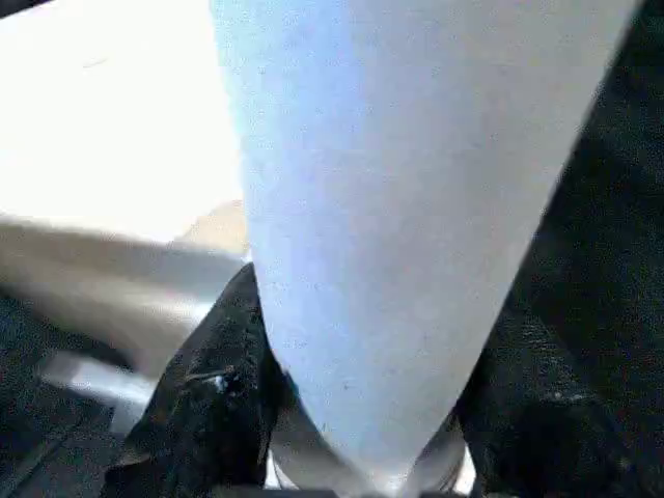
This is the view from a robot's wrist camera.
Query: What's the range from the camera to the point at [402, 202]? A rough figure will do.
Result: 2 inches
